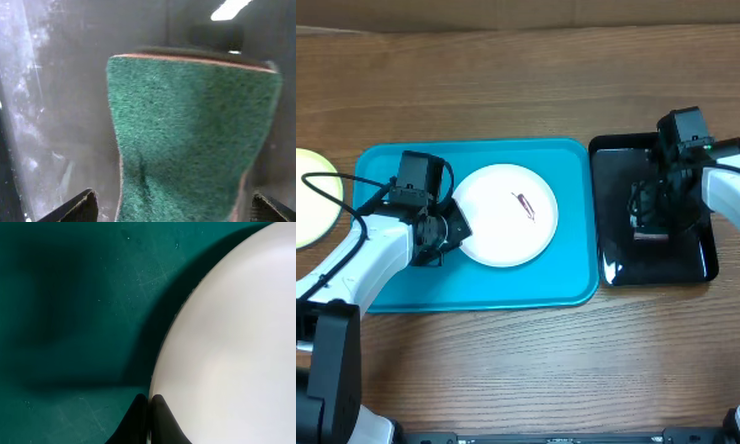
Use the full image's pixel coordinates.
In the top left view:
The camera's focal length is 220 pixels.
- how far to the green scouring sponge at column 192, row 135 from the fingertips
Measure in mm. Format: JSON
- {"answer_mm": 37}
